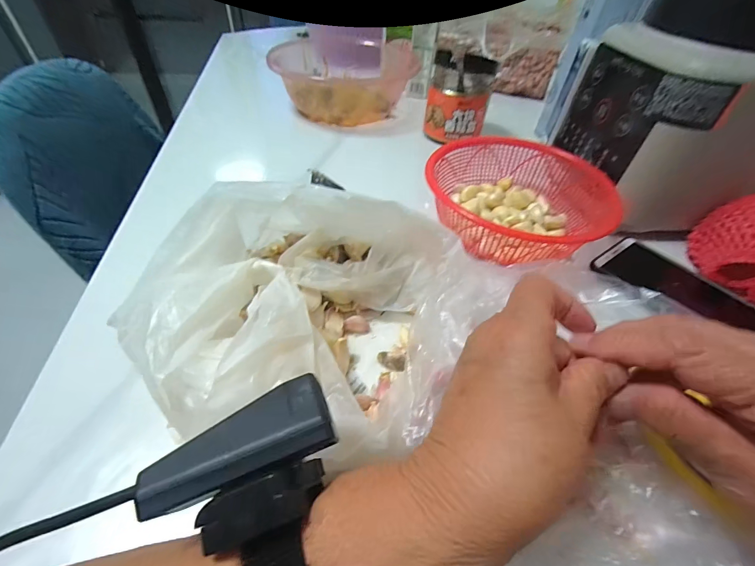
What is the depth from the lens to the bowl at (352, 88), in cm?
58.0
